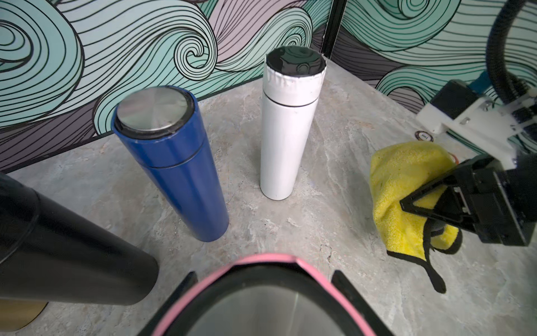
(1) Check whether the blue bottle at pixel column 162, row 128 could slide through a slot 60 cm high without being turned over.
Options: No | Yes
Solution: Yes
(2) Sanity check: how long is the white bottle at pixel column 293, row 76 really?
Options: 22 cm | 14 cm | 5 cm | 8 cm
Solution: 22 cm
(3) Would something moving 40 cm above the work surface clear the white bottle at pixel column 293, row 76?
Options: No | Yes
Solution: Yes
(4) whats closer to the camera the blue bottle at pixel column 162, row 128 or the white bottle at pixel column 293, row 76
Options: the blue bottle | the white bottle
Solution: the blue bottle
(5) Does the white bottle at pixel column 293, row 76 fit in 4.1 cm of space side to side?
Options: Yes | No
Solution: No
